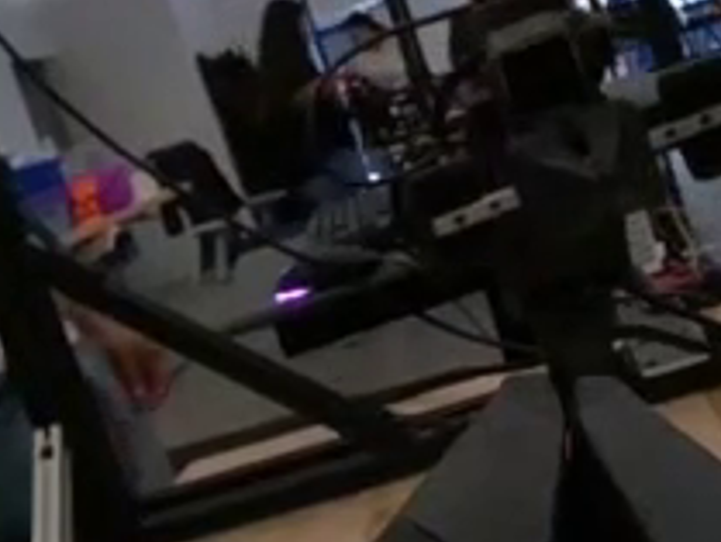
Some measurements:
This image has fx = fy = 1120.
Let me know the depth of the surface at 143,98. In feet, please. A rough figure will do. ~18 feet
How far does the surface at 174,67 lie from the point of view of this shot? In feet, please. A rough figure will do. ~18 feet
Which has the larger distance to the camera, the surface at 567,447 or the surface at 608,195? The surface at 608,195
